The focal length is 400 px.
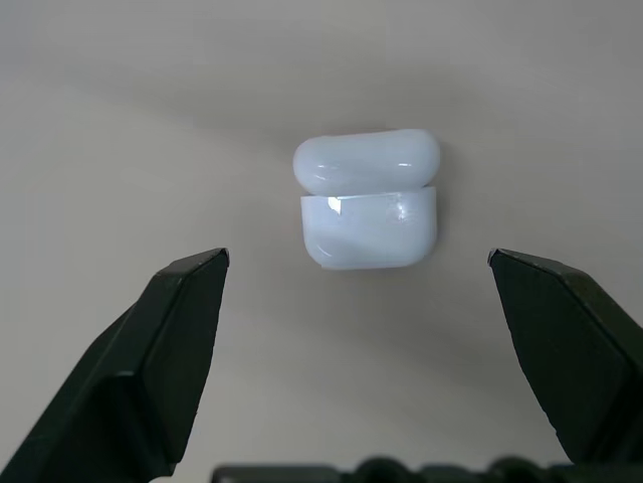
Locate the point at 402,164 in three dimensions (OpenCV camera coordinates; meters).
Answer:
(0.024, -0.023, 0.116)

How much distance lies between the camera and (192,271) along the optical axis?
0.078 metres

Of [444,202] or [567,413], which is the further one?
[444,202]

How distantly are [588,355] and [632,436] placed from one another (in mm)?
13

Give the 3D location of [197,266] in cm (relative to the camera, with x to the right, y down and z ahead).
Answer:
(-2.5, 0.5, 8.1)

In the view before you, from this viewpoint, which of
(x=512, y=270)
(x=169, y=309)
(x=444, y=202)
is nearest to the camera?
(x=169, y=309)

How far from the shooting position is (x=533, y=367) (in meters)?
0.082

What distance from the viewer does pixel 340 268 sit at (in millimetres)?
128

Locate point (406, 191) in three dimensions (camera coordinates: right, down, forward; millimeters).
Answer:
(26, -16, 121)

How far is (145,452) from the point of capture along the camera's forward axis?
0.064 metres

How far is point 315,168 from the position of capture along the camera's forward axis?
11.9 cm

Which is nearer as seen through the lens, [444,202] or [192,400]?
[192,400]

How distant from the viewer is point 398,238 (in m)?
0.123

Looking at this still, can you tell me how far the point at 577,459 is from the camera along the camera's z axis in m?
0.069

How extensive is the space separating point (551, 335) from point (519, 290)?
0.049ft

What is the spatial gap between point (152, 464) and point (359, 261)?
0.079m

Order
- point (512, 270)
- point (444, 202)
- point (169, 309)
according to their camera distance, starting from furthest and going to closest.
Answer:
point (444, 202)
point (512, 270)
point (169, 309)

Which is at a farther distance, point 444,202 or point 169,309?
point 444,202

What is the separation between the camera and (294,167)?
12.4 cm

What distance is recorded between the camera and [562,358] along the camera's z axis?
0.240 feet

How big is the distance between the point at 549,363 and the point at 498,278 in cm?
2.7
